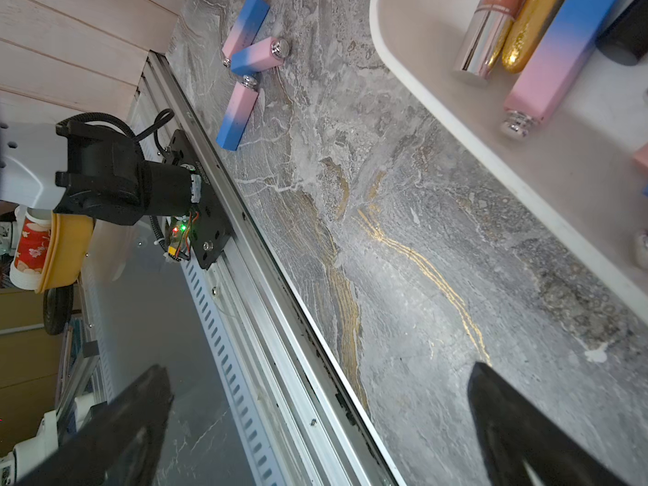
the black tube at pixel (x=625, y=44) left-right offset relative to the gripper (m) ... right 0.135
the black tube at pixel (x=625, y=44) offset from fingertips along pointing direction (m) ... 0.094
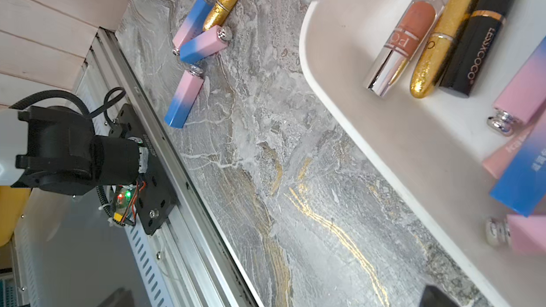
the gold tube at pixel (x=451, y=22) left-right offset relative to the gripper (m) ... right 0.115
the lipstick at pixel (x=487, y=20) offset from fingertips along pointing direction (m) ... 0.139
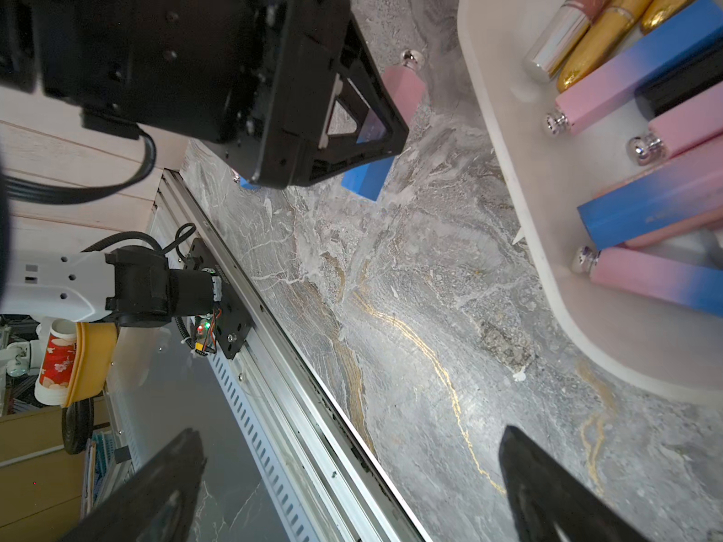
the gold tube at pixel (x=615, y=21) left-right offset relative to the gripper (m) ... right 0.150
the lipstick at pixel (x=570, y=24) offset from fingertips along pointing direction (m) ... 0.174
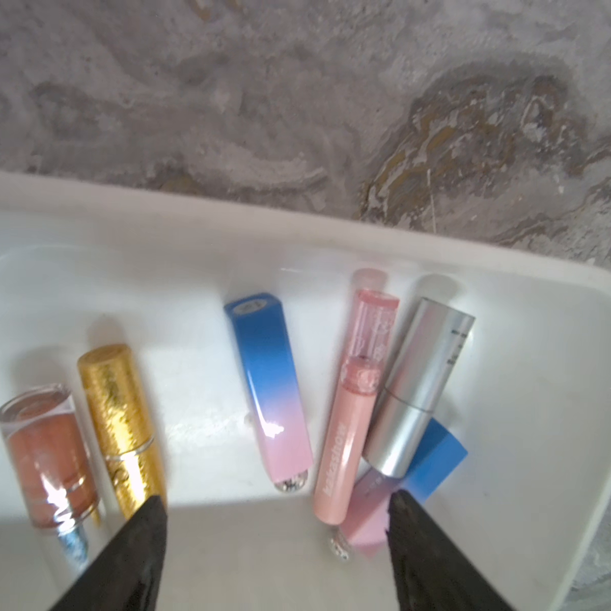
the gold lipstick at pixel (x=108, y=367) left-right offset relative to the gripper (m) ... left 0.058
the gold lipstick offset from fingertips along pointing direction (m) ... 0.035
